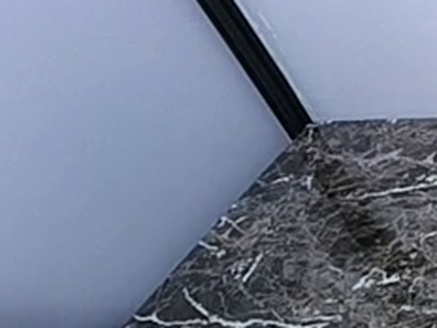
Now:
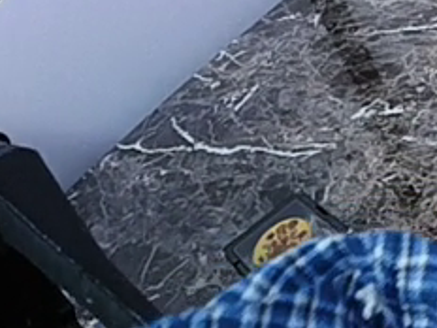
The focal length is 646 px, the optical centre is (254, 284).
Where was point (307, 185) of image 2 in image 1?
out of view
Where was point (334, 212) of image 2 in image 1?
out of view
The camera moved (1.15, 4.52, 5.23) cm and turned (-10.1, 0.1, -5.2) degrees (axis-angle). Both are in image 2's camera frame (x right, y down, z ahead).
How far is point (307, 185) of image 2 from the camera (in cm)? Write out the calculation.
Match in image 1: out of view, so can't triangulate
Depth ~ 46.1 cm
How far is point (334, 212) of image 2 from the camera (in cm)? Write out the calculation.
Match in image 1: out of view, so can't triangulate
Depth ~ 42.6 cm
